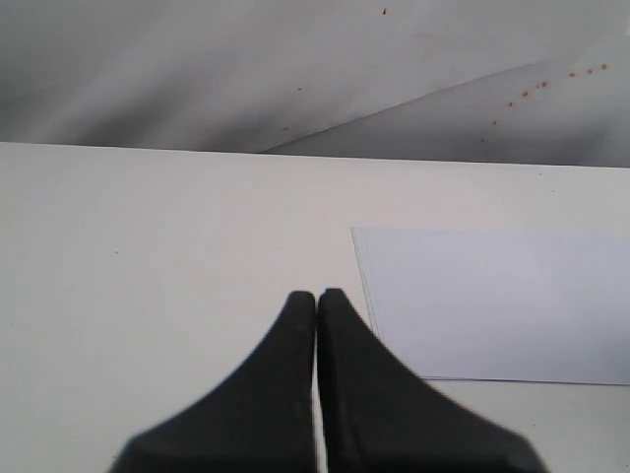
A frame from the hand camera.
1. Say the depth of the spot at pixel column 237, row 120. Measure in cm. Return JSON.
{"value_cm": 78.1}
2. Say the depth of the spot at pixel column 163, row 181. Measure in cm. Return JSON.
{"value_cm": 60.8}
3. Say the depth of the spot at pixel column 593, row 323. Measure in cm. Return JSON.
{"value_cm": 43.1}
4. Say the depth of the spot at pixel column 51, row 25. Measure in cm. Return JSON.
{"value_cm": 68.2}
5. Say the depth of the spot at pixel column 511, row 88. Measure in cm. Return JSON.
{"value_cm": 78.8}
